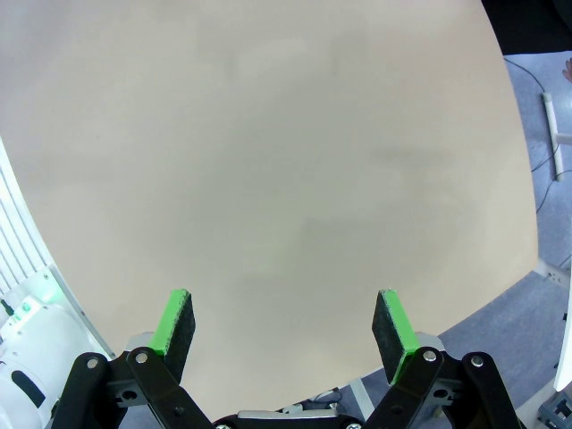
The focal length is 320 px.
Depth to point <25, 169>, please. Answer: Approximately 10.5 in.
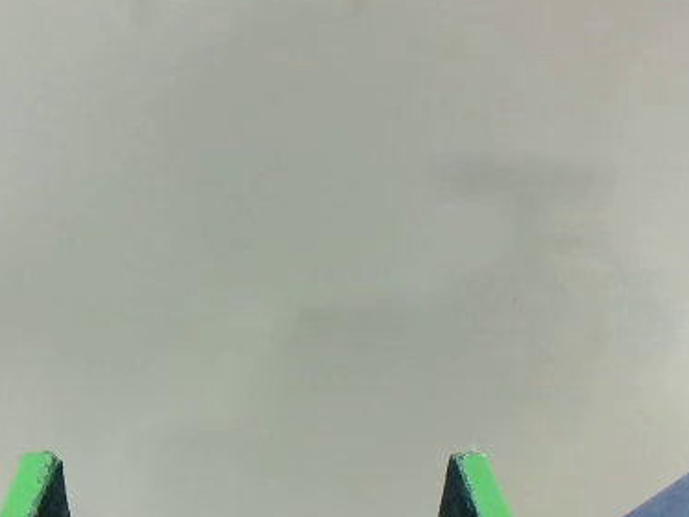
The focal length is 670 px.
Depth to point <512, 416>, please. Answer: Approximately 14.5 in.
